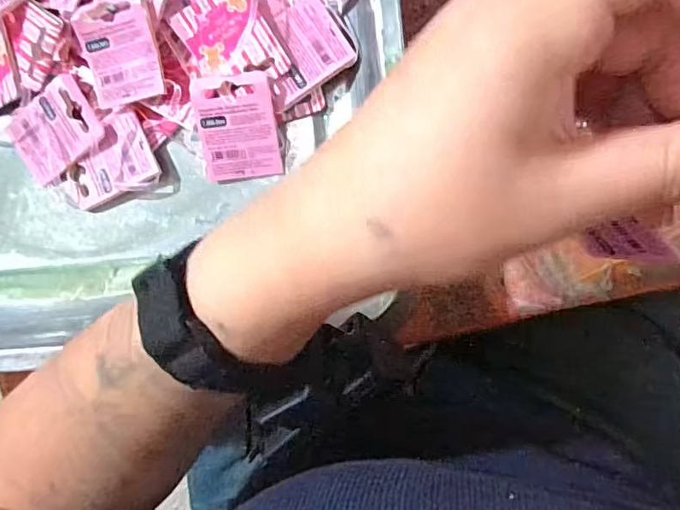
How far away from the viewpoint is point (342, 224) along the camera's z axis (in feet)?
0.444

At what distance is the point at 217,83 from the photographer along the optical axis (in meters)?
0.290

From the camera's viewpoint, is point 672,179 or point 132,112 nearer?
point 672,179

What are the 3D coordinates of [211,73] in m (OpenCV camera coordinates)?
(-0.073, -0.104, 0.290)

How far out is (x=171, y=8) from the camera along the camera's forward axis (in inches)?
11.30

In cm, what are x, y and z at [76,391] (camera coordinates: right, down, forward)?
(-10.1, 5.2, 20.1)

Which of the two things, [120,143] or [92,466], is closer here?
[92,466]

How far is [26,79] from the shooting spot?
30.9 cm

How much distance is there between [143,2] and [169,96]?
53 mm

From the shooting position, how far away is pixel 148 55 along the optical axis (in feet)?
0.951

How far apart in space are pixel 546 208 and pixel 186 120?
0.236 meters

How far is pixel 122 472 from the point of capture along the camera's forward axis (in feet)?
0.683

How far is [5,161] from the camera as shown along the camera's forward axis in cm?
32.9

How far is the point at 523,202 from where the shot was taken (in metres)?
0.123

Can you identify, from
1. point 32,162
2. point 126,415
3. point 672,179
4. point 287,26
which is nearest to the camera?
point 672,179

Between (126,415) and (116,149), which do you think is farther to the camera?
(116,149)

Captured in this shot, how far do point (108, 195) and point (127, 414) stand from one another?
0.170m

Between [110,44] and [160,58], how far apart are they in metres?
0.030

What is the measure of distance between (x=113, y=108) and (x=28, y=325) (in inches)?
5.82

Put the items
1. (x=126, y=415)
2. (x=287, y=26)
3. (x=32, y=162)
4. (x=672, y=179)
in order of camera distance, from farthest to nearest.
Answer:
(x=32, y=162) > (x=287, y=26) > (x=126, y=415) > (x=672, y=179)

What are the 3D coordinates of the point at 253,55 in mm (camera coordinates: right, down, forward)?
(-49, -114, 287)

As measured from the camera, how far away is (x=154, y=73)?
0.292m
